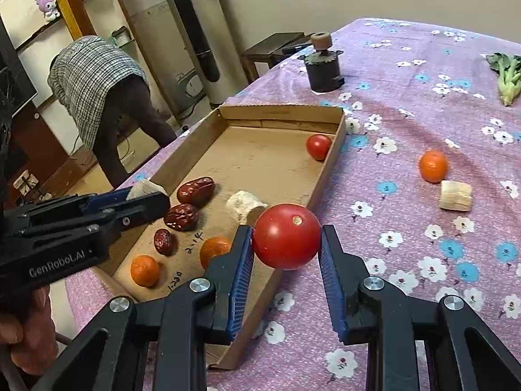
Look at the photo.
[INFO] width (the red tomato at (288, 232)): 2.9 centimeters
[INFO] Euclidean the red tomato at (288, 232)–the green vegetable at (509, 84): 42.2 centimeters
[INFO] viewer distance to the red tomato at (288, 232): 10.7 centimeters
[INFO] distance from camera to the green vegetable: 29.9 centimeters
